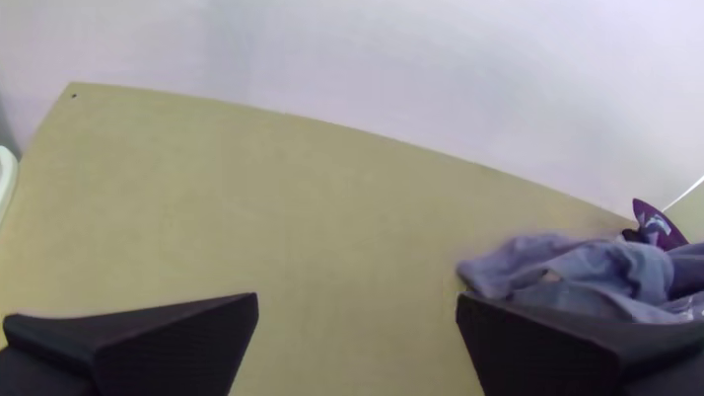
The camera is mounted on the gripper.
The spot at pixel (505, 360) and the spot at pixel (217, 108) differ in depth, and the closer of them is the spot at pixel (505, 360).
Taking depth into account, the spot at pixel (217, 108) and the spot at pixel (445, 329) are 35cm apart.
Of the spot at pixel (560, 92) and the spot at pixel (183, 112), the lower depth value goes to the spot at pixel (183, 112).
distance from the spot at pixel (560, 92) to the spot at pixel (505, 360) is roughly 58cm
In camera coordinates, the spot at pixel (445, 329) has a depth of 31cm.
